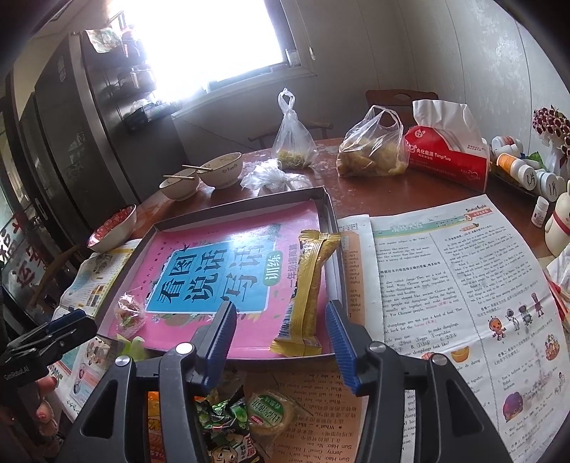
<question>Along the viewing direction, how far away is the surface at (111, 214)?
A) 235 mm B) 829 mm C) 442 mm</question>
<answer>B)</answer>
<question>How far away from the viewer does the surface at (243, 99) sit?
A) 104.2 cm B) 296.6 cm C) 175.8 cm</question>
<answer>A)</answer>
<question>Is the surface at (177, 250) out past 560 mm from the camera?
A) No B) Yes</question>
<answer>A)</answer>
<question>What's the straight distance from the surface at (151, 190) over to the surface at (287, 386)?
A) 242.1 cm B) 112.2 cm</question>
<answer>B)</answer>
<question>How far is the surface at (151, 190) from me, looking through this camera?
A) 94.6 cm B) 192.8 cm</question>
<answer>A)</answer>
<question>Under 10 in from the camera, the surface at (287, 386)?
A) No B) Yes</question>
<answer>B)</answer>
